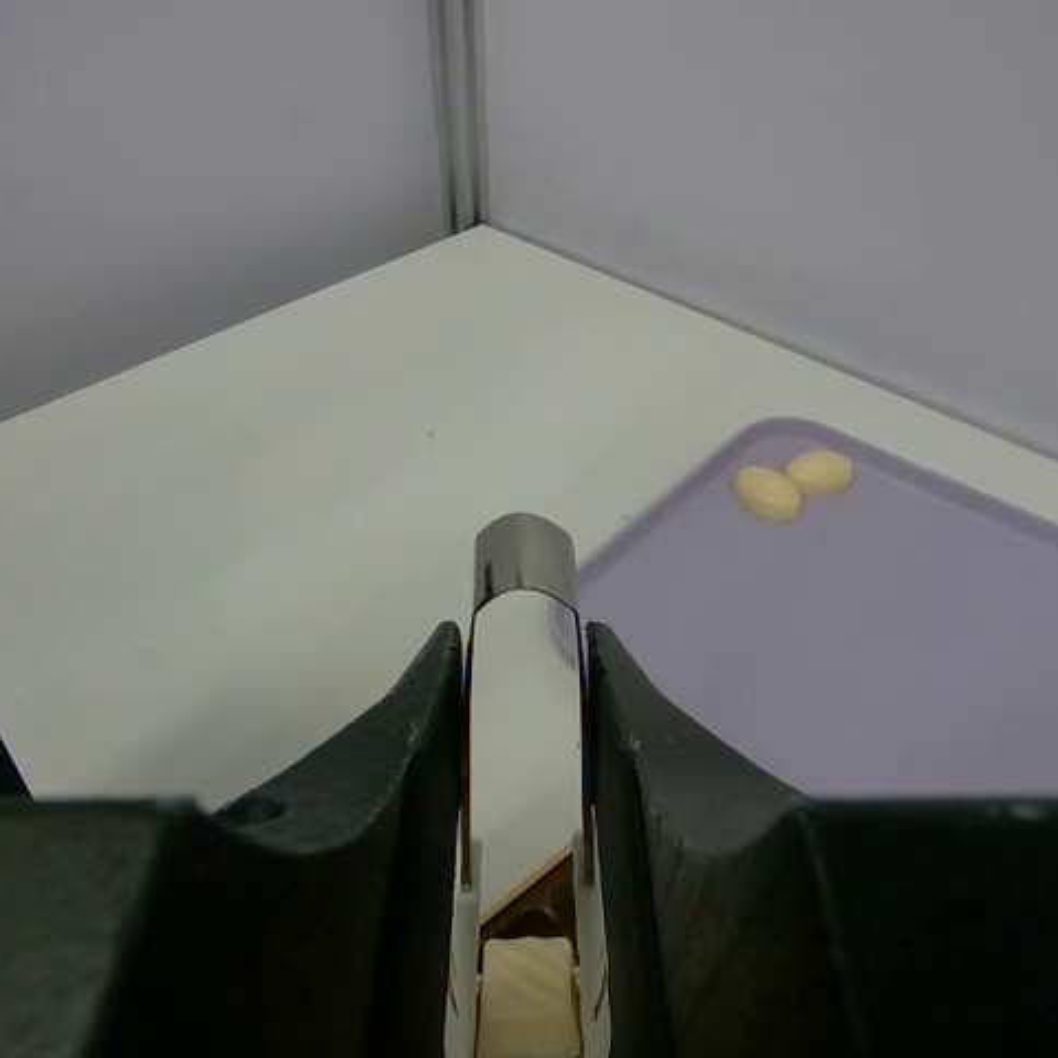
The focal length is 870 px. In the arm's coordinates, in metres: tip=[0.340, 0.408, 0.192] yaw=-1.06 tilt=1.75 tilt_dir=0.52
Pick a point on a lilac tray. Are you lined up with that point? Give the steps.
Lilac tray: pixel (920, 638)
Where the gripper would land if lowered vertically: (522, 1046)
Gap right in the picture ≈ 0.175 m
Gap up in the picture ≈ 0.161 m
Picture right, in the arm's axes = (cos(yaw), sin(yaw)) = (cos(-1.06), sin(-1.06)) = (0.489, -0.872)
Picture up, in the arm's axes = (-sin(yaw), cos(yaw)) = (0.872, 0.489)
Move = gap right × picture right + gap up × picture up = 0.175 × (0.489, -0.872) + 0.161 × (0.872, 0.489) = (0.226, -0.074) m
Target = tip + move = (0.340, 0.408) + (0.226, -0.074) = (0.566, 0.334) m
Length of the move = √(0.226² + (-0.074)²) = 0.238 m
Lined up (within 0.02 m)? 0.238 ≥ 0.02, so no
